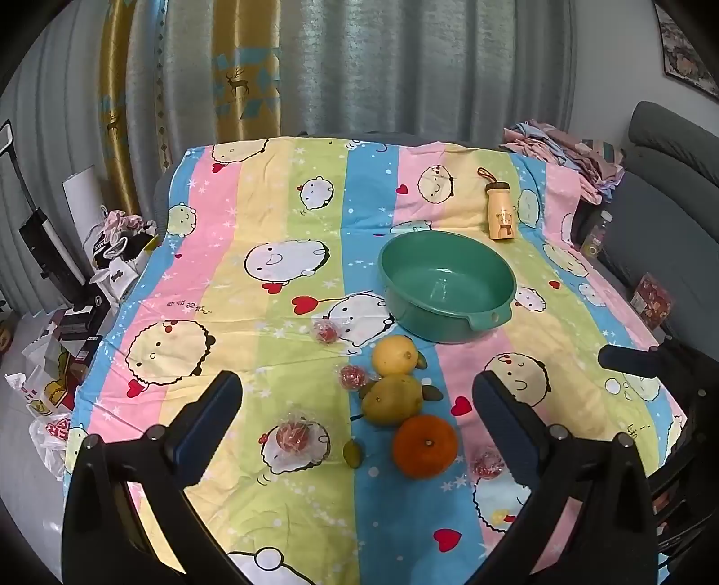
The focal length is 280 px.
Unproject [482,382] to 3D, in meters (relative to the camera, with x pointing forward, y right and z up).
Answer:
(0.098, 0.049, -0.035)

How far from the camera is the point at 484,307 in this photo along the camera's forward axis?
1.375 feet

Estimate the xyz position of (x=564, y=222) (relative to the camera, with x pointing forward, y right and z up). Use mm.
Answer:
(661, 630, 223)

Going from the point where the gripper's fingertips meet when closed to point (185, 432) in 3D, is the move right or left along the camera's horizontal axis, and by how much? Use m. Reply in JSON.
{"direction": "left", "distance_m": 0.052}

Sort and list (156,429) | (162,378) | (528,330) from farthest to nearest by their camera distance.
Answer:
(528,330)
(162,378)
(156,429)

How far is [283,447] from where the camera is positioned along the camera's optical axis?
24.1 centimetres

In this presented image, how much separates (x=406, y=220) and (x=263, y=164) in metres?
0.360

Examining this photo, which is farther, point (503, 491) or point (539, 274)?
point (539, 274)

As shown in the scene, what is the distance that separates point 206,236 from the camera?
1.838ft

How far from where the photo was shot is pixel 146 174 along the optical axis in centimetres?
71.8

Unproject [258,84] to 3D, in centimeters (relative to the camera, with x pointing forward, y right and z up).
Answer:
(70.5, -35.8, 73.1)

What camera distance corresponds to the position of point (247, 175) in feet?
1.799

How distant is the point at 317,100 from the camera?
77.2 cm

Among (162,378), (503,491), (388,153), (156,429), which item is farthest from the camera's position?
(388,153)

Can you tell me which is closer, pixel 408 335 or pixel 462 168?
pixel 408 335

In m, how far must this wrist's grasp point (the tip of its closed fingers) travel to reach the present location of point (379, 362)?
0.186

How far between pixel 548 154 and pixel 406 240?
633 mm

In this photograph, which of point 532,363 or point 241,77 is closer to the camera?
point 532,363

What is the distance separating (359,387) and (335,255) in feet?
0.981

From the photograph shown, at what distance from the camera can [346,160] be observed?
57.5 centimetres

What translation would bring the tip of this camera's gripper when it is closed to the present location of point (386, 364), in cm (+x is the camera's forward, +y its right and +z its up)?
(17.1, 2.9, -4.4)

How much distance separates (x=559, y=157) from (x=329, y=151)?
684 millimetres

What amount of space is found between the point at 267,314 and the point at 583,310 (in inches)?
23.36

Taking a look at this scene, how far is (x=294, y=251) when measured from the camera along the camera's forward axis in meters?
0.542

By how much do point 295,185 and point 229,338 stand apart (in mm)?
374

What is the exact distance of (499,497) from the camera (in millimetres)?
198

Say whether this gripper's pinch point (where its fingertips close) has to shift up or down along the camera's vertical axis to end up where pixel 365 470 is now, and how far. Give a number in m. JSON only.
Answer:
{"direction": "down", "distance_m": 0.140}
